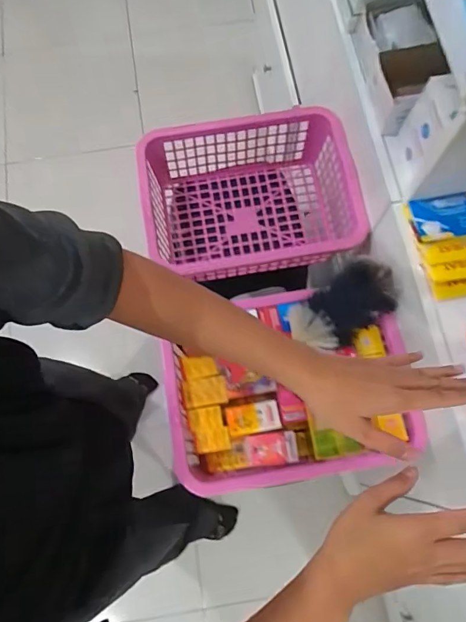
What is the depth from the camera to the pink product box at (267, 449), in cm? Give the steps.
Edges: (243, 454), (297, 445)
True size across the line of sight ~ 9.2 cm
Size in the image = sqrt((297 - 243)**2 + (454 - 445)**2) = 55 px
Focal length ~ 430 px
Depth = focal length * true size / size in the image = 430 * 9.2 / 55 = 71.9 cm
